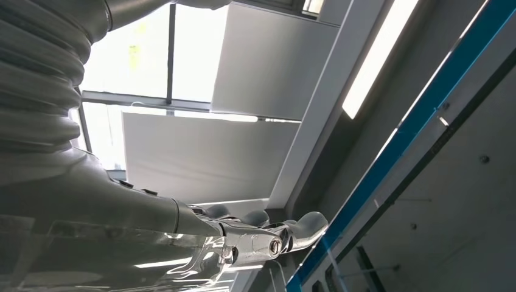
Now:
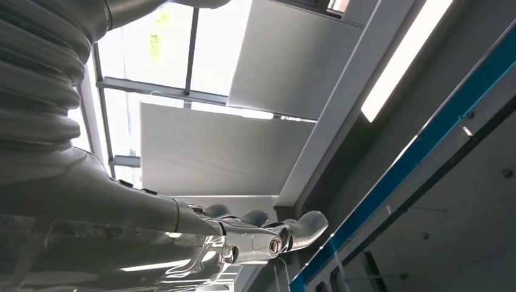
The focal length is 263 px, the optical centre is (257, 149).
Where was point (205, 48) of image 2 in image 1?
[185, 55]
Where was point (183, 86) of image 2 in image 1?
[164, 96]
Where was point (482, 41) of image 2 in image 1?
[451, 34]
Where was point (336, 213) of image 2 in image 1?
[326, 211]
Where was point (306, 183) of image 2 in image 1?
[295, 183]
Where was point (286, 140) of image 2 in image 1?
[272, 142]
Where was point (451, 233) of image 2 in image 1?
[437, 221]
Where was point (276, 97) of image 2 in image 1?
[258, 100]
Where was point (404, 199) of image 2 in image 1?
[391, 192]
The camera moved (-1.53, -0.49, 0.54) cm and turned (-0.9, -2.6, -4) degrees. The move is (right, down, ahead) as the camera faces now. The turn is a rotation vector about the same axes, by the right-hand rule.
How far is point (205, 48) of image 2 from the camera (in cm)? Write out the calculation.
Match in image 1: (185, 55)
Lens distortion: small
Corrected for the turn = (185, 55) rotated by (0.9, 2.6, 4) degrees = (204, 47)
Shift in x = 204 − 205 = -1 px, too small to triangulate
Estimated depth ≈ 201.3 cm
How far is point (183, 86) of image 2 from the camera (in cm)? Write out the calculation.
Match in image 1: (164, 96)
Lens distortion: small
Corrected for the turn = (164, 96) rotated by (0.9, 2.6, 4) degrees = (181, 87)
Shift in x = 181 − 183 = -2 px, too small to triangulate
Estimated depth ≈ 219.1 cm
